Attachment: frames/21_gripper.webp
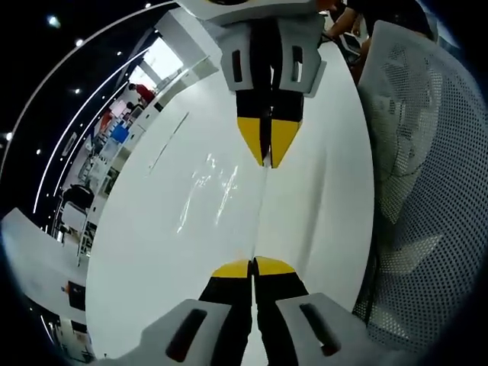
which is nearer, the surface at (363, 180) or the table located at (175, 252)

the surface at (363, 180)

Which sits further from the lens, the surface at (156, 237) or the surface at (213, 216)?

the surface at (156, 237)

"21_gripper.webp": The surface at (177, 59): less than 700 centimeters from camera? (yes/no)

yes

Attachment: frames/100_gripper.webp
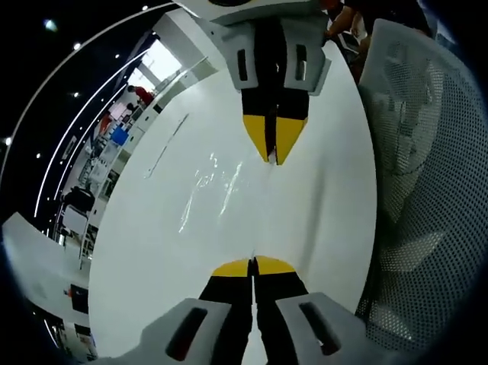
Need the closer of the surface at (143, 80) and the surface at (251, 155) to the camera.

the surface at (251, 155)

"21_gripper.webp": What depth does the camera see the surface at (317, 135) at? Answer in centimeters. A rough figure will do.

23 centimeters

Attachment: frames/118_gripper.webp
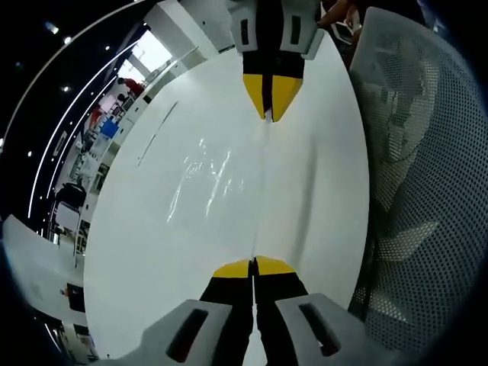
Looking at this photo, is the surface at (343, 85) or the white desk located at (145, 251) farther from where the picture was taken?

the white desk located at (145, 251)

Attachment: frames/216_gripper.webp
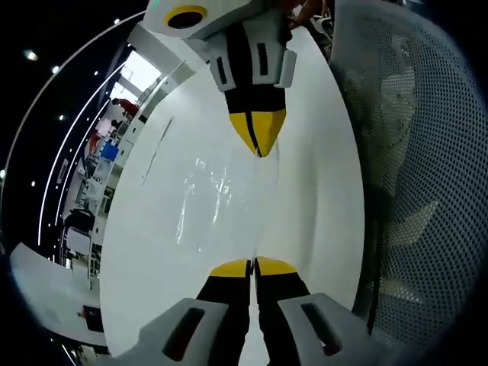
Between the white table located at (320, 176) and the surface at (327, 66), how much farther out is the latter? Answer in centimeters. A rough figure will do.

6 centimeters

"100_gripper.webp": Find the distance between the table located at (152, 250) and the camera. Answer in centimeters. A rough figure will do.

29 centimeters

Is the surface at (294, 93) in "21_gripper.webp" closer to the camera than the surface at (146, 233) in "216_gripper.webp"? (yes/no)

yes

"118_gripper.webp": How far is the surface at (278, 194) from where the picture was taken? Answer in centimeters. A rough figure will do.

19 centimeters

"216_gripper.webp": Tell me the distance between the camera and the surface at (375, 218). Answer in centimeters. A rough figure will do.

13 centimeters

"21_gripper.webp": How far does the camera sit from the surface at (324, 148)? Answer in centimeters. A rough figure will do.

21 centimeters

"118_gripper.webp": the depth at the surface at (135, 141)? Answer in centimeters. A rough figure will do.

62 centimeters

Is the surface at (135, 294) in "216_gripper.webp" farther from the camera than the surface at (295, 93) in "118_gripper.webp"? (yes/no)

yes

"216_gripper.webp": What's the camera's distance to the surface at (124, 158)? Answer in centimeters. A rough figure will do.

189 centimeters

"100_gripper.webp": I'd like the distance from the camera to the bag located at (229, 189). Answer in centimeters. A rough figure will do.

26 centimeters

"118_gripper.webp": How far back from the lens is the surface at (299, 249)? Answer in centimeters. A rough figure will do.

15 centimeters

